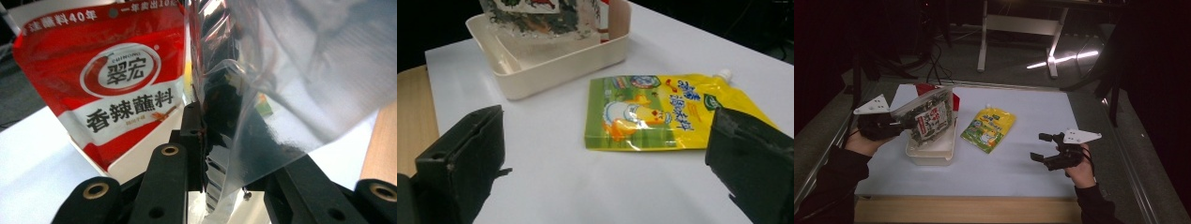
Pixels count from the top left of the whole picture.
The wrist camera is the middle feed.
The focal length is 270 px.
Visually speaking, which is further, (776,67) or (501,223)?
(776,67)

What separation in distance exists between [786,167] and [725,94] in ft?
1.033

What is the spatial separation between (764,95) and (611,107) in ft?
0.681

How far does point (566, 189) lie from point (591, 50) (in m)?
0.210

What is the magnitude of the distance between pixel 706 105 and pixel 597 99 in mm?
136

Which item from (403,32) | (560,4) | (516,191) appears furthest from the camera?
(403,32)

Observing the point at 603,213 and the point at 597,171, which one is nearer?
the point at 603,213

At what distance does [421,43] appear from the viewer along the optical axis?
1137 mm

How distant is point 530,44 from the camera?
42.7 cm

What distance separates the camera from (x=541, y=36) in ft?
1.286

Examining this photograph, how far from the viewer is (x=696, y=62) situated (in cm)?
43.8

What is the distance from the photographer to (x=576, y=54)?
380 millimetres

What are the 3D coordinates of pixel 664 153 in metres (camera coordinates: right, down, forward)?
(0.074, 0.046, 0.294)

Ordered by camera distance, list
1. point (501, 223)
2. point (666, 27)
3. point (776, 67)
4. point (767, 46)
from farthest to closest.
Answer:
1. point (767, 46)
2. point (666, 27)
3. point (776, 67)
4. point (501, 223)

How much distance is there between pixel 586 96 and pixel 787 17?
178.8 cm

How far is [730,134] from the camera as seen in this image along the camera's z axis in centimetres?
8.3

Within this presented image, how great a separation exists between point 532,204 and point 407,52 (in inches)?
49.21

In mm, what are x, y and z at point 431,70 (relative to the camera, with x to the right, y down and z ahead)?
(-303, -78, 468)

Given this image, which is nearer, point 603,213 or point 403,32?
point 603,213

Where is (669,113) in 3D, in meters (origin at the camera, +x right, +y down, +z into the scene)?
(0.085, 0.002, 0.314)

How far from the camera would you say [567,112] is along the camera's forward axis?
1.171ft

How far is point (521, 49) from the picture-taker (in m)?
0.440

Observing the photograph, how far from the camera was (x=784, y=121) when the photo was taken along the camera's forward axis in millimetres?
325
